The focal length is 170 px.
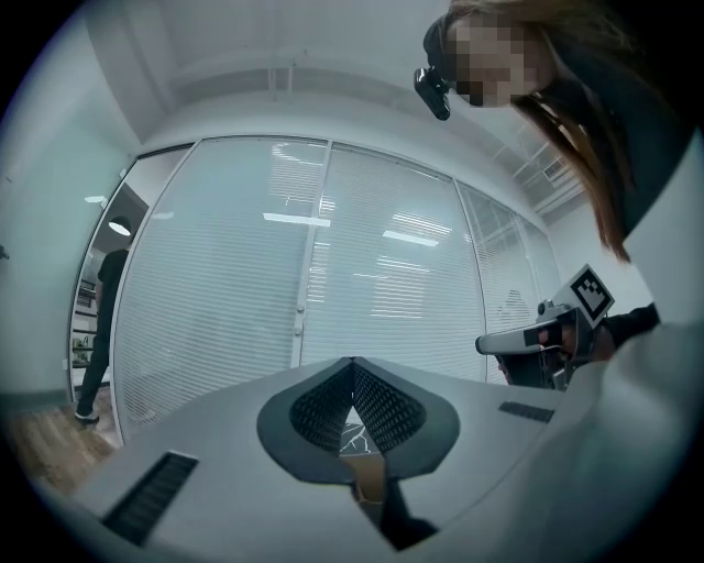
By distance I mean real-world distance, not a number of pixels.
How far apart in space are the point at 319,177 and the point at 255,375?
3.582 ft

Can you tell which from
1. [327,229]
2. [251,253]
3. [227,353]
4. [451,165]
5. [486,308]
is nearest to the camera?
[227,353]

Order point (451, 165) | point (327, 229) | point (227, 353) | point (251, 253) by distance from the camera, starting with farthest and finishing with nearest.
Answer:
1. point (451, 165)
2. point (327, 229)
3. point (251, 253)
4. point (227, 353)

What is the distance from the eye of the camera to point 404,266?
85.8 cm

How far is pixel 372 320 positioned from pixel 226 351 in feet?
2.183

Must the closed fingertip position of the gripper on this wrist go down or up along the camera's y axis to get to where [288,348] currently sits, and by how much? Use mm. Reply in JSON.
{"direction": "down", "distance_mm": 235}

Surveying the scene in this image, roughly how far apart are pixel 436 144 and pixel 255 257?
2.002 metres

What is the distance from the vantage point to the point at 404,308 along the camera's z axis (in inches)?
31.33

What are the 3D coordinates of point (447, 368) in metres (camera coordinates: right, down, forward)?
(0.515, 0.483, 0.755)

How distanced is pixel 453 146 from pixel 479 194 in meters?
0.752

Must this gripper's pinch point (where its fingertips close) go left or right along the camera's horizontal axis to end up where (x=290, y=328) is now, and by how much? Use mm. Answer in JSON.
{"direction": "left", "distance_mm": 264}

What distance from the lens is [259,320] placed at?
2.112 ft

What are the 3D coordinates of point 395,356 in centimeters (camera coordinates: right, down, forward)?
(20.7, 36.6, 72.4)

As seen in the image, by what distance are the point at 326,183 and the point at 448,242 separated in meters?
0.857

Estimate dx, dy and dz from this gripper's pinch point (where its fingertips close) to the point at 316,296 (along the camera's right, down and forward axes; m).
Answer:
(-0.164, 0.022, 0.614)

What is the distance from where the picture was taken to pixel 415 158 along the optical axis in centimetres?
116.3

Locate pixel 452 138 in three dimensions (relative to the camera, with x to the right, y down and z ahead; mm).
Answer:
(1304, -1826, 1543)

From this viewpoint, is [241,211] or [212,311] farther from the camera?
[241,211]

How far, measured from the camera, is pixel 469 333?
33.04 inches

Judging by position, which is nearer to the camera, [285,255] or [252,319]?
[252,319]

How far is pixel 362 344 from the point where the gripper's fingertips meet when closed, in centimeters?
64.9

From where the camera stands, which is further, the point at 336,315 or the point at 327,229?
the point at 327,229

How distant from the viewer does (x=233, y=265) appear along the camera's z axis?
676 millimetres

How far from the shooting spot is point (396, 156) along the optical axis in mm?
1104

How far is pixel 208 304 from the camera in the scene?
0.606 metres

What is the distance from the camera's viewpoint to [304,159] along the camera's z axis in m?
0.927

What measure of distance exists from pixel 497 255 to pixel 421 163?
988 millimetres
